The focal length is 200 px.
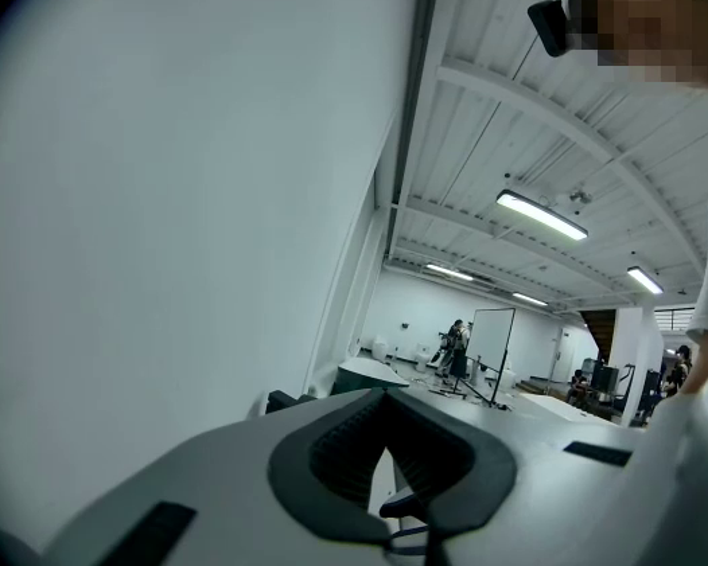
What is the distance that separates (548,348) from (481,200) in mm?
5167

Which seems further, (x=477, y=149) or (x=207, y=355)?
(x=477, y=149)

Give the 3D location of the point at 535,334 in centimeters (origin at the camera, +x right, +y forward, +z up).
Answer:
(495.9, 420.0, -140.3)

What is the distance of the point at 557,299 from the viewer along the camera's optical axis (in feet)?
12.148

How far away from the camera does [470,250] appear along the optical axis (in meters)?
3.764

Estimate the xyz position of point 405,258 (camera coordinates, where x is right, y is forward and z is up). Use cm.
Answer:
(120.7, 463.6, 57.8)

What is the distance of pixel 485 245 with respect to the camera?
3324 millimetres

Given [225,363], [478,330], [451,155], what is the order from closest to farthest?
1. [225,363]
2. [451,155]
3. [478,330]

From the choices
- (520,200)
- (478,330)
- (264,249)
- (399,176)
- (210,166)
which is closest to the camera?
(210,166)

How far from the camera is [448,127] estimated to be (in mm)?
1531

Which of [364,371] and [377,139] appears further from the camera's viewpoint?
[364,371]

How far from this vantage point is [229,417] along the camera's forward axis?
1.110 ft

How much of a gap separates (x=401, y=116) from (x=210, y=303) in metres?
1.952

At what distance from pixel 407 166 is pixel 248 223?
7.206ft

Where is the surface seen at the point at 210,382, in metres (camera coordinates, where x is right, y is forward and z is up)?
(-0.241, 0.286, -0.160)

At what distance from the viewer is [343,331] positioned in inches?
104.86

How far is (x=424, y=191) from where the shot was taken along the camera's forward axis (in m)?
2.674

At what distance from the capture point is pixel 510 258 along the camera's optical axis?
3399mm

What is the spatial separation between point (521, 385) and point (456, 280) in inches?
147.71

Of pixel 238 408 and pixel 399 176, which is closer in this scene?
pixel 238 408

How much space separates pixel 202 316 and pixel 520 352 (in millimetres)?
6475

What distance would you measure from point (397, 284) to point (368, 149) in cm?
420.8

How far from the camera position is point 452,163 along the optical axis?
1.957 metres
